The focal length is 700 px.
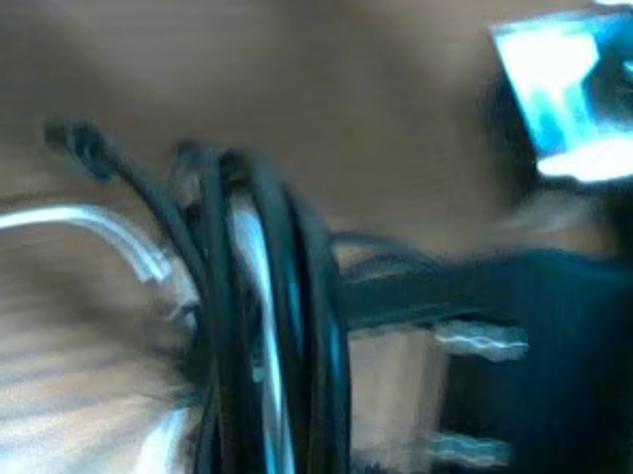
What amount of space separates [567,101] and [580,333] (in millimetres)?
53

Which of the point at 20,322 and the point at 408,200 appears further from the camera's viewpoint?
the point at 408,200

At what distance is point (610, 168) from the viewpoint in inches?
5.92

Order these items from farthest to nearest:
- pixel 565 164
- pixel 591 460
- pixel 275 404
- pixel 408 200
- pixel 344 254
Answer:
pixel 408 200, pixel 344 254, pixel 565 164, pixel 591 460, pixel 275 404

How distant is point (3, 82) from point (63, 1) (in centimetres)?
4.1

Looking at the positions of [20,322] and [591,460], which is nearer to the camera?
[591,460]

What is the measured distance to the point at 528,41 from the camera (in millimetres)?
163

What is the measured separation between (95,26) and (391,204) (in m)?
0.16

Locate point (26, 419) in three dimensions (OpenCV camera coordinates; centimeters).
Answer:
(-10.1, 6.3, 23.8)

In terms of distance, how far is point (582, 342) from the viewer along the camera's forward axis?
0.420 ft

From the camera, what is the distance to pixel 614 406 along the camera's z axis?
12.0cm

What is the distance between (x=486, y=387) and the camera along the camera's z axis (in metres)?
0.13

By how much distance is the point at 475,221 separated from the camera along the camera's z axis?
1.245 ft

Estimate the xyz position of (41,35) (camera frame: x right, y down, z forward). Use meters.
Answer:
(-0.102, -0.075, 0.260)

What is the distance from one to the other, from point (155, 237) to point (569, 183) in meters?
0.17

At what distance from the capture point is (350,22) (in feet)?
1.14

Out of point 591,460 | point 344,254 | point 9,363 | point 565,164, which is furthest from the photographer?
point 344,254

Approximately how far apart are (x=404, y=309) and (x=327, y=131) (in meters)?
0.20

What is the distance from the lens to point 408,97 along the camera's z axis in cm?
36.4

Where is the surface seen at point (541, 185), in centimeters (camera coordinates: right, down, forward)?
(5.3, -1.2, 16.5)

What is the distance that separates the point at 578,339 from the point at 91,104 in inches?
8.09

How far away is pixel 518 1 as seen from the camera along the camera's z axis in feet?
1.40

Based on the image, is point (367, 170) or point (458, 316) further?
point (367, 170)
